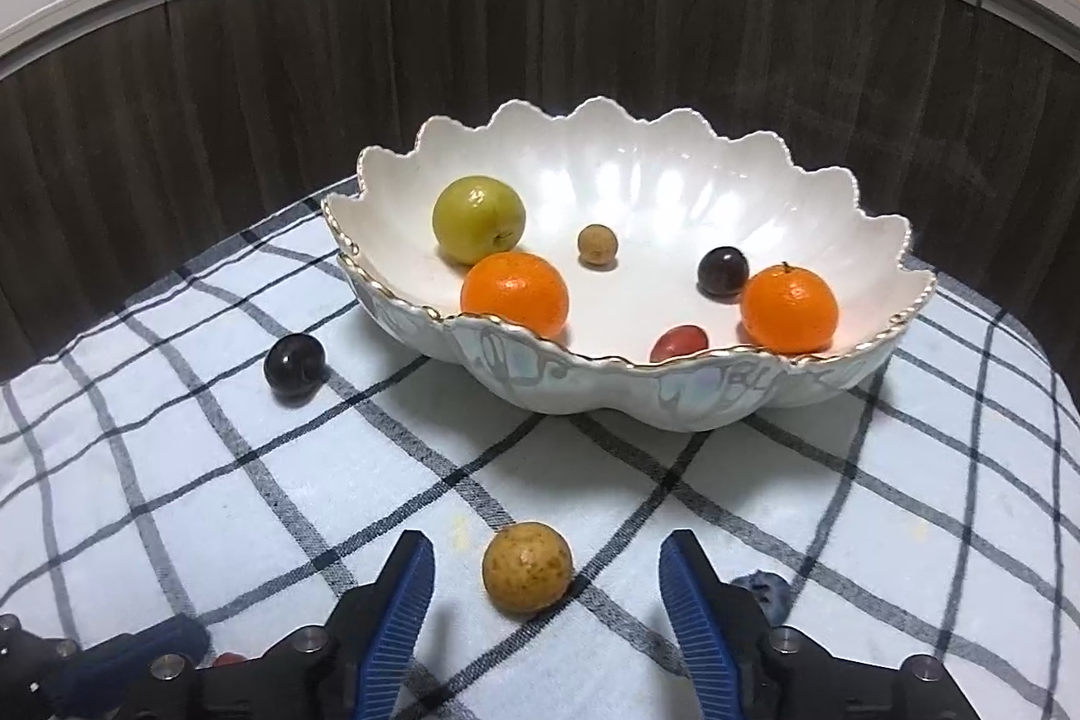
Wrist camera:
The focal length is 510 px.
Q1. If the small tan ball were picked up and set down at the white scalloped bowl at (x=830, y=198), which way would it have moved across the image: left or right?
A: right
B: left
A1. A

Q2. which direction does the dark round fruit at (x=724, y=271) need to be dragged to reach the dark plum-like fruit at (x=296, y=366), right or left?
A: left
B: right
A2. A

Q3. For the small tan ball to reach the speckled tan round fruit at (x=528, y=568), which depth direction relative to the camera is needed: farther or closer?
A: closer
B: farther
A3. A

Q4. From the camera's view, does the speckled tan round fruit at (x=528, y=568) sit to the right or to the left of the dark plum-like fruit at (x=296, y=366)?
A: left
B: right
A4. B

